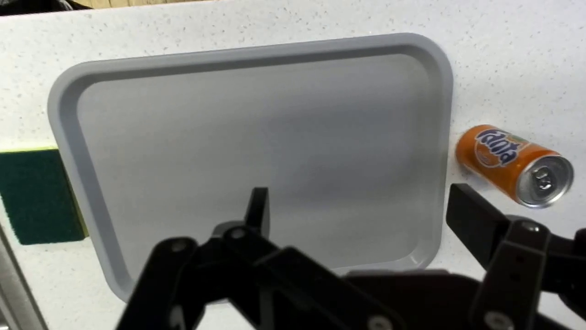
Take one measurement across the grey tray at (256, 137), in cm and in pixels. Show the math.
Real size ≈ 41.4 cm
Edges: (71, 184), (448, 150)
Size in pixels = sqrt((448 - 71)^2 + (184 - 150)^2) = 379 px
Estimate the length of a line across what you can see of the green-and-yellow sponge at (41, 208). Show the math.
Real size ≈ 10.8 cm
Edges: (21, 152), (54, 243)
Size in pixels = sqrt((54 - 21)^2 + (243 - 152)^2) = 97 px
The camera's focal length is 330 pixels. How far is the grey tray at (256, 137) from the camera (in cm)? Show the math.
Distance from the camera = focal length * real size / size in pixels = 330 * 41.4 / 379 = 36.0 cm
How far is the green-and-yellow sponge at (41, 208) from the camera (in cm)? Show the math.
Distance from the camera = focal length * real size / size in pixels = 330 * 10.8 / 97 = 36.7 cm
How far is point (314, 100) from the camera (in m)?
0.362
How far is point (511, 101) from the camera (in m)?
0.382
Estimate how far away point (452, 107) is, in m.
0.379
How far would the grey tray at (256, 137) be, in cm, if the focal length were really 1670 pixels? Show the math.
Distance from the camera = focal length * real size / size in pixels = 1670 * 41.4 / 379 = 182.4 cm
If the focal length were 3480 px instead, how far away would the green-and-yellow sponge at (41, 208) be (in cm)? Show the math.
Distance from the camera = focal length * real size / size in pixels = 3480 * 10.8 / 97 = 387.5 cm
